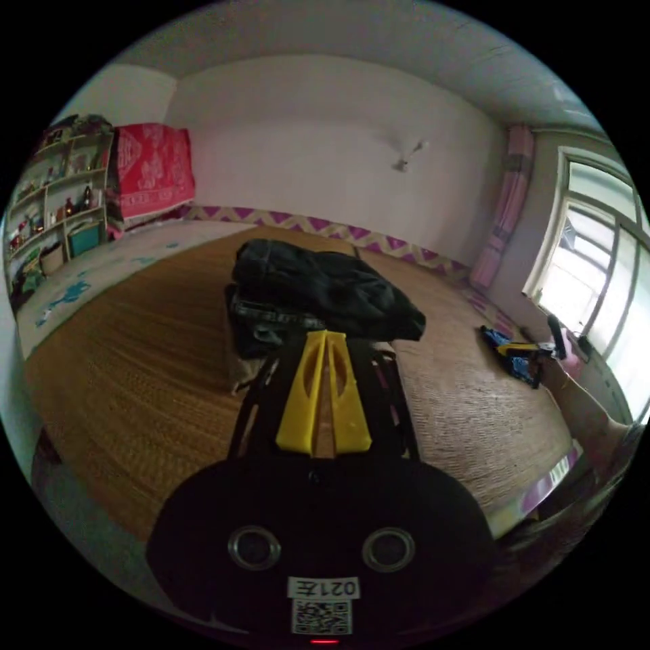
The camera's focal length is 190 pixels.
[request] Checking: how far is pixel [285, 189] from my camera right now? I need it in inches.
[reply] The camera sees pixel [285, 189] at a depth of 77.5 inches.
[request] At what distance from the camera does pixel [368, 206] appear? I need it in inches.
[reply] Measured from the camera, pixel [368, 206] is 79.3 inches away.
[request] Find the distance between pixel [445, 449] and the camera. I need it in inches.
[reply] Pixel [445, 449] is at a depth of 15.8 inches.
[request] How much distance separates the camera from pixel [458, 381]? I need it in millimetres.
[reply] Along the camera's viewing axis, pixel [458, 381] is 640 millimetres out.
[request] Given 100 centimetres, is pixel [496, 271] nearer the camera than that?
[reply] no
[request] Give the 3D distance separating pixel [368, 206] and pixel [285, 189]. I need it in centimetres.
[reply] The segment joining pixel [368, 206] and pixel [285, 189] has a length of 104.9 centimetres.
